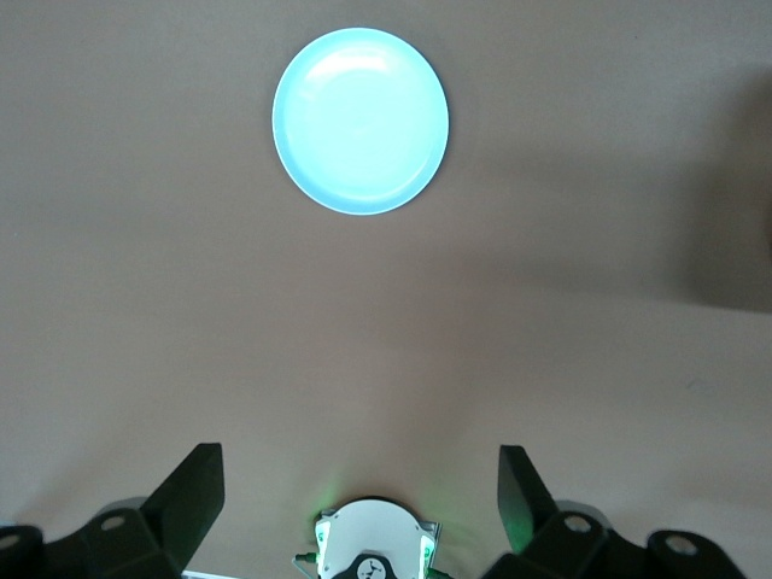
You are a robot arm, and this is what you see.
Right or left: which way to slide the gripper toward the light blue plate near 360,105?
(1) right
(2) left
2
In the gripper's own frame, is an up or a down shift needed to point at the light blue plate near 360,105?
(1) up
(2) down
1
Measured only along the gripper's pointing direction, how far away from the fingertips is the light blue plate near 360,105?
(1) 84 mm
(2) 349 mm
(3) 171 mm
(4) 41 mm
2
